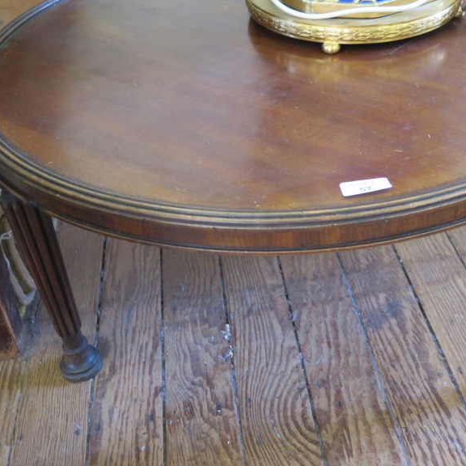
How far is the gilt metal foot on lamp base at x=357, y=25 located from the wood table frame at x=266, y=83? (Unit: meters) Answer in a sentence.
The distance separating the gilt metal foot on lamp base at x=357, y=25 and the wood table frame at x=266, y=83 is roughly 0.12 meters.
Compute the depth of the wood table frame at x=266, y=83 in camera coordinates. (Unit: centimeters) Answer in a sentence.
The distance from the camera to the wood table frame at x=266, y=83 is 118 centimeters.
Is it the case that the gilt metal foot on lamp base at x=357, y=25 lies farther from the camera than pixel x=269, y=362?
No
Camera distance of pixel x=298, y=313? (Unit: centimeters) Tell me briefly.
The range from the camera to pixel x=298, y=313 is 151 centimeters.
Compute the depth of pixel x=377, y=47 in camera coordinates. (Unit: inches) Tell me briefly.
The distance from the camera to pixel x=377, y=47 is 49 inches.
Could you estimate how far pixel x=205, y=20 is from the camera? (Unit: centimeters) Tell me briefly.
From the lens, pixel x=205, y=20 is about 132 centimeters away.
